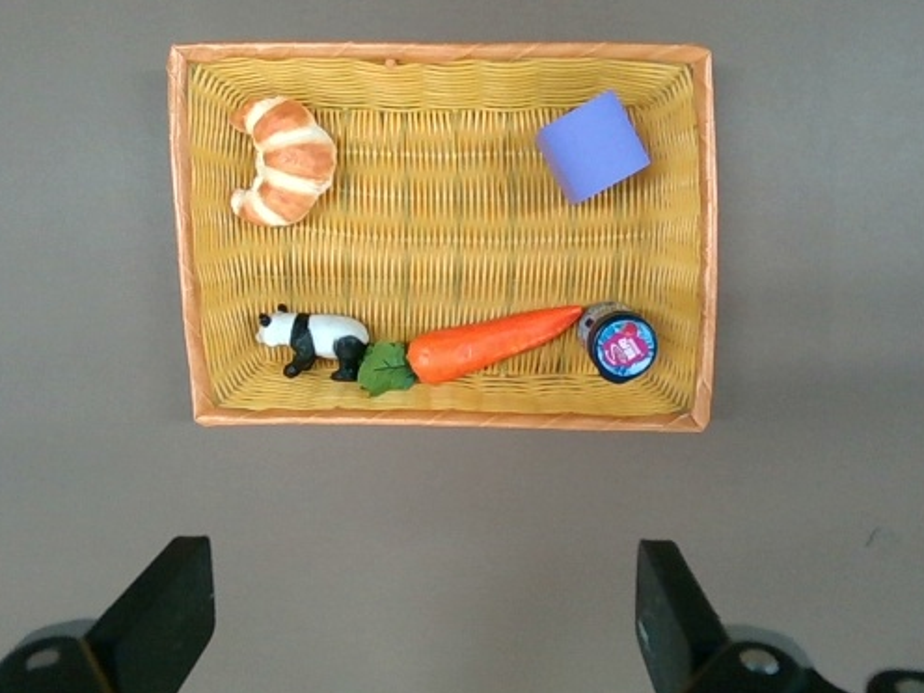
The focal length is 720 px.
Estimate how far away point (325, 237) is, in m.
0.591
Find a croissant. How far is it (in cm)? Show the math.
Location: (297, 151)
Edge pixels: (284, 97), (284, 224)
Size in the image = 224 - 97 = 127 px
True size ≈ 9.5 cm
Distance from the camera = focal length * true size / size in the image = 720 * 9.5 / 127 = 53.9 cm
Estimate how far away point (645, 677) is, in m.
0.634
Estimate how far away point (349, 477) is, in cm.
61.8
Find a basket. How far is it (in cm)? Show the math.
Location: (446, 226)
Edge pixels: (177, 236), (716, 236)
Size in the image = 716 - 177 = 539 px
True size ≈ 39.8 cm
Distance from the camera = focal length * true size / size in the image = 720 * 39.8 / 539 = 53.2 cm
